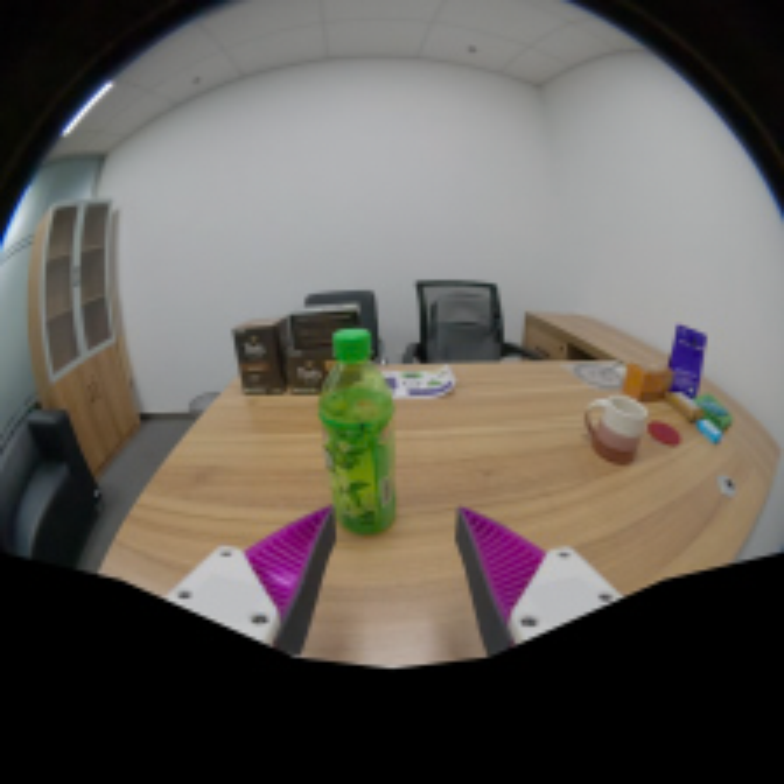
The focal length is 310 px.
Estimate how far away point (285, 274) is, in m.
1.597
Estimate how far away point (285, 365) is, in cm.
61.0
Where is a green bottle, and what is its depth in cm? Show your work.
Position in the image: (358, 435)
Edge pixels: (323, 432), (390, 432)
Size in pixels = 390 − 323 = 67 px
True size ≈ 5.5 cm
Distance from the camera = focal length × true size / size in pixels = 310 × 5.5 / 67 = 25.4 cm
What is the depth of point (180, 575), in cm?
20.8
